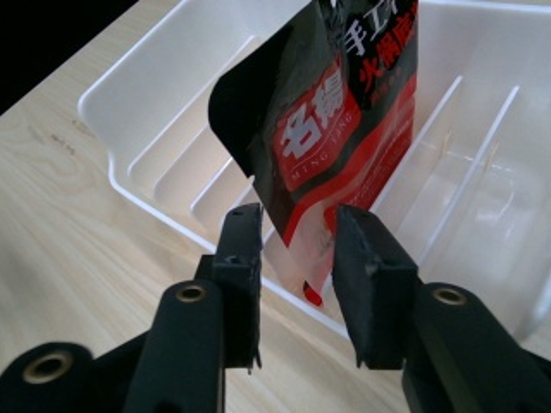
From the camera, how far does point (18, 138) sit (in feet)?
1.25

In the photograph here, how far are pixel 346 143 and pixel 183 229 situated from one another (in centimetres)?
9.4

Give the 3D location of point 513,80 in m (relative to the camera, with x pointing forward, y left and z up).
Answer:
(0.170, -0.106, 0.057)

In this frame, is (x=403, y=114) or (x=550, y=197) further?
(x=550, y=197)

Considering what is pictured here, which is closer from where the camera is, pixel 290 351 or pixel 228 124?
pixel 228 124

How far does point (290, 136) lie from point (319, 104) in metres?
0.02

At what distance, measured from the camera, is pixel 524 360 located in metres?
0.06

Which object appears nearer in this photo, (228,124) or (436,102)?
(228,124)

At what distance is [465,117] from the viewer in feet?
0.65

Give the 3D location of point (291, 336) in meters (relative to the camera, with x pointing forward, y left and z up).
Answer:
(0.197, -0.008, -0.068)

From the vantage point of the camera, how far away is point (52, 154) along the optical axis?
348 mm

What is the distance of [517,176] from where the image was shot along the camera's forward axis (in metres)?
0.20

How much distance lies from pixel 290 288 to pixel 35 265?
0.22m

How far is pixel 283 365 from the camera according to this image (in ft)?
0.62

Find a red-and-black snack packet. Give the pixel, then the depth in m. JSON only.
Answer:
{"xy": [340, 129], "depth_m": 0.134}

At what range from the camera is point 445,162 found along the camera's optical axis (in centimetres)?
22.2

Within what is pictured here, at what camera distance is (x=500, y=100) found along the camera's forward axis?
180 mm

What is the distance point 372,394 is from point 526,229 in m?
0.11
